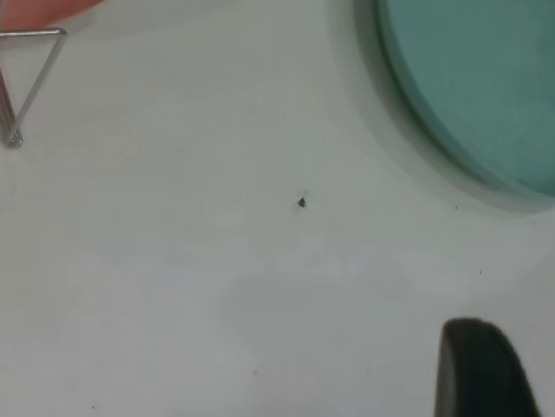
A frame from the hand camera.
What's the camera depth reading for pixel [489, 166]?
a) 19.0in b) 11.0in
a
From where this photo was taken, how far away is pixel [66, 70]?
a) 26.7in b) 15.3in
b
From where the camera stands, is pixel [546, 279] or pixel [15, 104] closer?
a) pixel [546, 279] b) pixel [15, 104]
b
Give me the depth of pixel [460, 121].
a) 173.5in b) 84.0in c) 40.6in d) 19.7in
d
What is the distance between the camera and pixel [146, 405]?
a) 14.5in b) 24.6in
a
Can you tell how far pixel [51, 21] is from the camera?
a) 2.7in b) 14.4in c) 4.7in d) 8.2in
b
